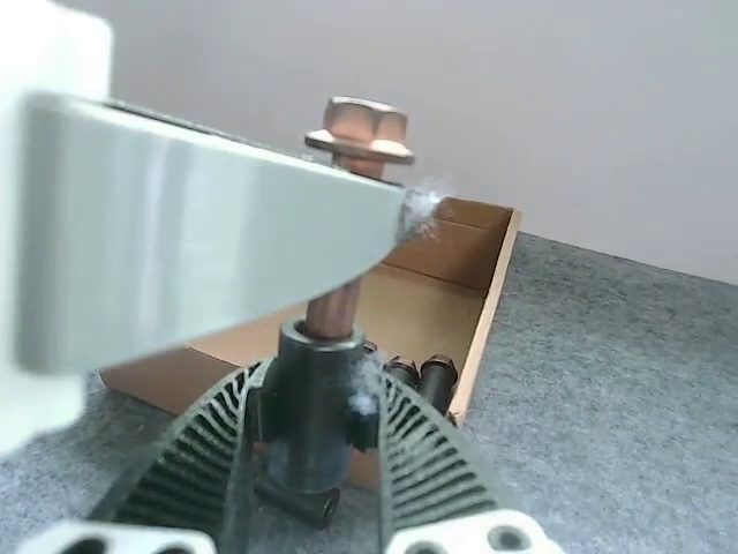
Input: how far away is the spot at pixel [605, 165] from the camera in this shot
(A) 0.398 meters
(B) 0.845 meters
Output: (A)
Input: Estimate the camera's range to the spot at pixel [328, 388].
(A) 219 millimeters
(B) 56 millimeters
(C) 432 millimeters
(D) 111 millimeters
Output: (D)
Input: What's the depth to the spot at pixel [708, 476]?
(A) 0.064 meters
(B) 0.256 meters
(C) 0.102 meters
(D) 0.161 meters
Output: (B)
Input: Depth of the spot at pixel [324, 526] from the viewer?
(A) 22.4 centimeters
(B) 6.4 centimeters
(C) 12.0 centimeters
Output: (A)
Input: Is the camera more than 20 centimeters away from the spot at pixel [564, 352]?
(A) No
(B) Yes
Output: (B)
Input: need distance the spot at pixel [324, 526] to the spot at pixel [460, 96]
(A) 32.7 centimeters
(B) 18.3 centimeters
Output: (A)
